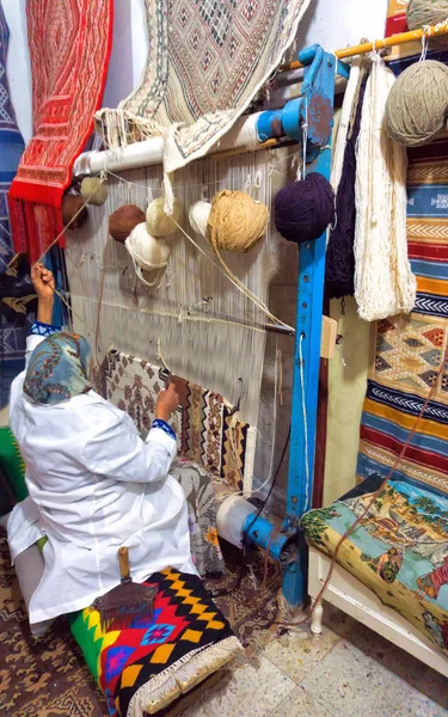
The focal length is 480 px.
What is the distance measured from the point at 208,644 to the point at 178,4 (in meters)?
2.03

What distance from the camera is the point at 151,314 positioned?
204 cm

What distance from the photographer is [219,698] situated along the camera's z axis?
1.49 metres

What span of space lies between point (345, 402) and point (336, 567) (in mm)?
572

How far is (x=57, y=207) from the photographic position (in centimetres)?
215

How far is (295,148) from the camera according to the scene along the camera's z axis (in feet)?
4.81

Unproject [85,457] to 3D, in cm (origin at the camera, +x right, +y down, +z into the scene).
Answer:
(-39, 28, 136)

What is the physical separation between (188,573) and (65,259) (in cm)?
180

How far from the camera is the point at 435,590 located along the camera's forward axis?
4.11 feet

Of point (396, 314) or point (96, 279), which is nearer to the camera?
point (396, 314)

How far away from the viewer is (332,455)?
1.87 meters

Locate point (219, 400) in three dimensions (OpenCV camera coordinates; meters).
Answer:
(-0.02, 0.15, 1.73)

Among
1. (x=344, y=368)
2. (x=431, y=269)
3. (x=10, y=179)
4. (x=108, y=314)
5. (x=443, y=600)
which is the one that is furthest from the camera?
(x=10, y=179)

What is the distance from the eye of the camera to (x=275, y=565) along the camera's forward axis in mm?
2025

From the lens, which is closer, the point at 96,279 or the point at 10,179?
the point at 96,279

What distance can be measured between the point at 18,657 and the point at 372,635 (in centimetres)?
123

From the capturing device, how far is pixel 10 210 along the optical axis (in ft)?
9.36

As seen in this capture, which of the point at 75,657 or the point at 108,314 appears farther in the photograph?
the point at 108,314

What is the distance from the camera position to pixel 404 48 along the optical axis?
4.29 ft

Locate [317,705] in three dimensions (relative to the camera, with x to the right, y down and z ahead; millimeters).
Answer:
(279, 1040, 1446)

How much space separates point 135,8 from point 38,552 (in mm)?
2277

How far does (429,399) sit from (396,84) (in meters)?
0.92

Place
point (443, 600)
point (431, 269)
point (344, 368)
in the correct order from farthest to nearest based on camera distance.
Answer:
point (344, 368) → point (431, 269) → point (443, 600)
